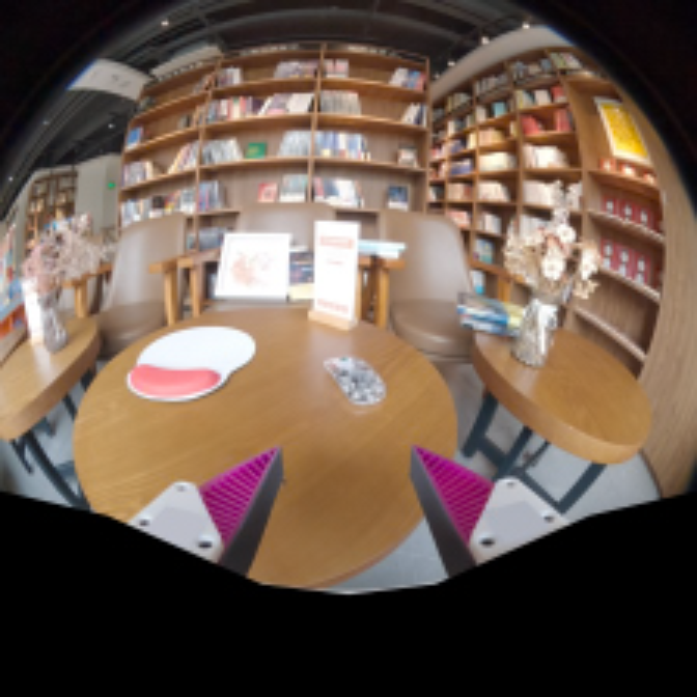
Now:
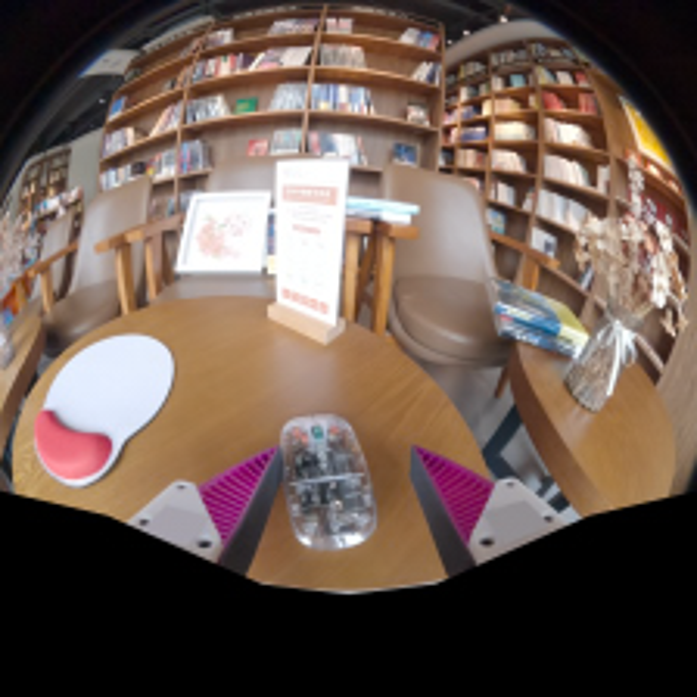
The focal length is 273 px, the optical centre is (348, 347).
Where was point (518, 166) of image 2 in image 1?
[501, 195]
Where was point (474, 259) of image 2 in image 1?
[455, 284]
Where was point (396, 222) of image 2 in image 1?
[389, 257]
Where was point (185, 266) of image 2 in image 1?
[222, 291]
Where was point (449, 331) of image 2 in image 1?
[431, 334]
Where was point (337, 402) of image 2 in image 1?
[357, 353]
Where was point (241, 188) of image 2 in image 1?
[265, 230]
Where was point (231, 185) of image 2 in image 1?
[257, 227]
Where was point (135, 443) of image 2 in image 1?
[236, 373]
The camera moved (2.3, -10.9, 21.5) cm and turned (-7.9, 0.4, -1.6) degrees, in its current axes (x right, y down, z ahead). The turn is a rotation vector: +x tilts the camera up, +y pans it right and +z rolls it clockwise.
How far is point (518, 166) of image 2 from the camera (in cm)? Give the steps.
Same point in image 1: (501, 195)
Lens distortion: too large to triangulate
Depth by eye: about 171.3 cm
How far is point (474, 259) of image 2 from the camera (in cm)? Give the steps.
Same point in image 1: (455, 284)
Lens distortion: too large to triangulate
Depth by eye: about 95.5 cm
